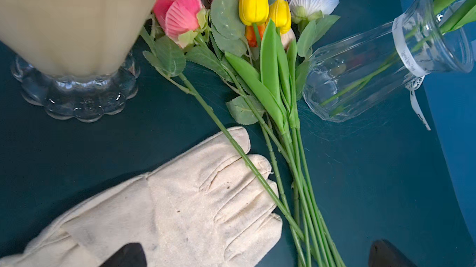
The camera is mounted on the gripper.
Relative to the end effector, the cloth glove at x=194, y=209 falls on the left.
